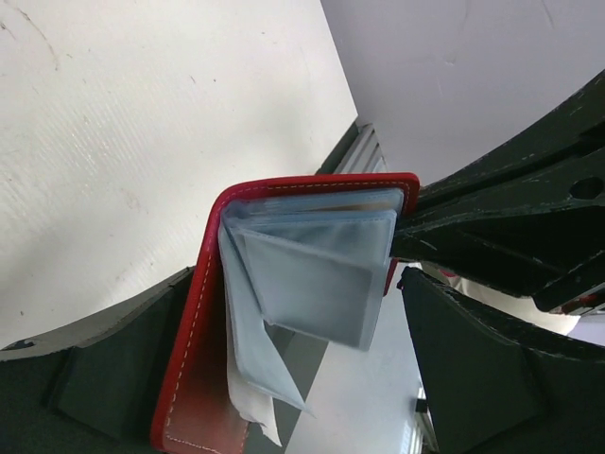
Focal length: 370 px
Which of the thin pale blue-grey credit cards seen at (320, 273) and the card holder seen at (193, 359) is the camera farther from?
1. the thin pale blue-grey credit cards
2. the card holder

1

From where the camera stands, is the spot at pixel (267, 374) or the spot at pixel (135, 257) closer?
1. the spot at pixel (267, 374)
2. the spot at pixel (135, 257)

1

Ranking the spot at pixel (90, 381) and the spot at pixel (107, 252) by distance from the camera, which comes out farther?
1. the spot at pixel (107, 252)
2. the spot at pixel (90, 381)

1

